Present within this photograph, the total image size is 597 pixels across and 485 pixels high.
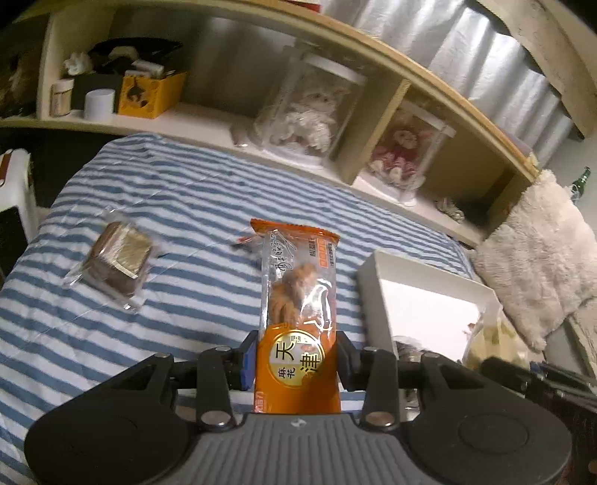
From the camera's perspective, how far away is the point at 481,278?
610 mm

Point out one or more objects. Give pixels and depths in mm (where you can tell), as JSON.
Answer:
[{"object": "white stool", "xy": [15, 194]}, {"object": "orange snack packet", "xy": [299, 299], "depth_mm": 145}, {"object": "fluffy white pillow", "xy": [537, 261]}, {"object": "white box", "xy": [377, 269]}, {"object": "yellow box", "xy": [149, 93], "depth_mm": 409}, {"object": "wooden shelf", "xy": [224, 123], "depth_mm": 542}]

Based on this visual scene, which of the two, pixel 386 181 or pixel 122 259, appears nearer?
pixel 122 259

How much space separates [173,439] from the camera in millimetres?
49

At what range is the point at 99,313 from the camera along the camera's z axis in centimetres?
19.7

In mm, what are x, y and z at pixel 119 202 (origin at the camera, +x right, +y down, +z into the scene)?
(-218, -85, 284)

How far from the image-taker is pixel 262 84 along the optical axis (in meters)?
0.612

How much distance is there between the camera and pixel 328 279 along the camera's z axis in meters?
0.154

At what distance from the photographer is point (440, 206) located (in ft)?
2.262

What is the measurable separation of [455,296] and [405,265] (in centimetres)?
16.4

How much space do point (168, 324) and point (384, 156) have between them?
21.89 inches

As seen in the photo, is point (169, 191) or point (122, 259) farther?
point (169, 191)

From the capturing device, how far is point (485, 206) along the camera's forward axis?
864mm

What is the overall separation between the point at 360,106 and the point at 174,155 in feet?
1.219

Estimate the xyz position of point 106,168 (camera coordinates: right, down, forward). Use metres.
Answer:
(-0.278, -0.151, 0.314)

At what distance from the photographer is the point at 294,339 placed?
5.26 inches

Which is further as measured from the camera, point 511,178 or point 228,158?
point 511,178

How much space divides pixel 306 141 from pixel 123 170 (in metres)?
0.338
